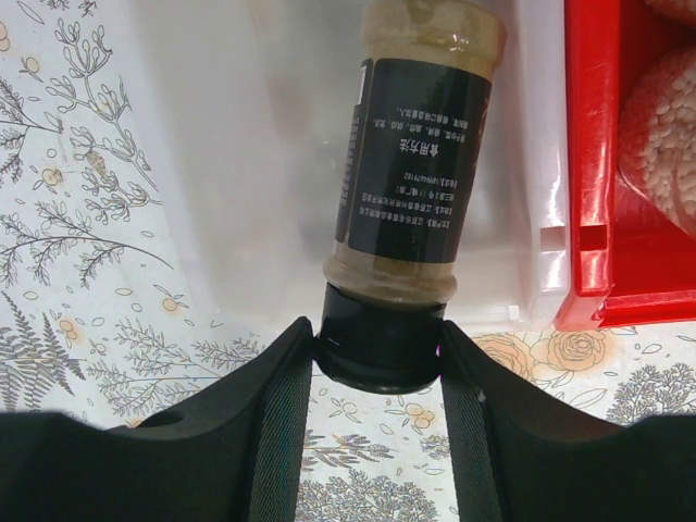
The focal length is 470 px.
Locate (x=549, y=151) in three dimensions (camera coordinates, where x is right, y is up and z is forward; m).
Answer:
(0.052, 0.028, 0.116)

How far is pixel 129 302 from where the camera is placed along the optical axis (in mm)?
277

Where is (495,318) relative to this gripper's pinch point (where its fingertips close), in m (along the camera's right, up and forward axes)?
(0.056, -0.005, 0.056)

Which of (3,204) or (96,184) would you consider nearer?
(96,184)

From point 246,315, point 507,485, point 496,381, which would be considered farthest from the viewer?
point 246,315

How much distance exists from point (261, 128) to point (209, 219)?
7.4cm

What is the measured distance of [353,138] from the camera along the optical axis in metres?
0.120

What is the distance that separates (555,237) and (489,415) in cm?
6.7

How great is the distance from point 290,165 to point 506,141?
96 mm

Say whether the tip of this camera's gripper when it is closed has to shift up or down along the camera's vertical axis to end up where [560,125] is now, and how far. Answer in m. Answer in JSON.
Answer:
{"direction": "up", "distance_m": 0.054}

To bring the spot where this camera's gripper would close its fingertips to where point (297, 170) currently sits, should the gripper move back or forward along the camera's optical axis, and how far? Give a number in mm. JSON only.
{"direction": "forward", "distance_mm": 68}

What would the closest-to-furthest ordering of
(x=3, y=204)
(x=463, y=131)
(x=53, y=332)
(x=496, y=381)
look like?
(x=496, y=381), (x=463, y=131), (x=3, y=204), (x=53, y=332)

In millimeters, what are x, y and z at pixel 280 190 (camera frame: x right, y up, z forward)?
(-31, 33, 223)

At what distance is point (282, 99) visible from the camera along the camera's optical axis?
206mm

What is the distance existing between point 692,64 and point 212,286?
6.59 inches

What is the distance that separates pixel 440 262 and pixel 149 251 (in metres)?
0.191

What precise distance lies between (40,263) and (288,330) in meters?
0.222

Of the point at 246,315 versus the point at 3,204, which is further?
the point at 3,204

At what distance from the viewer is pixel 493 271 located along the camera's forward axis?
0.197 meters

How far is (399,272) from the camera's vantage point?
117 mm

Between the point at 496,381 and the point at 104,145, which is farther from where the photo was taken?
the point at 104,145

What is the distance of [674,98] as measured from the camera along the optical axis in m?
0.134

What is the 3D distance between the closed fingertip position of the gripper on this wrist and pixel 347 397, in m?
0.128

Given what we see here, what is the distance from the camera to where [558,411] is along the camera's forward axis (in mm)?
75

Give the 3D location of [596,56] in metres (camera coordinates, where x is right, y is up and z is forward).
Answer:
(0.058, 0.048, 0.104)

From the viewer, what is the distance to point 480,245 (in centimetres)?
20.7

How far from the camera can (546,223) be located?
0.123 metres
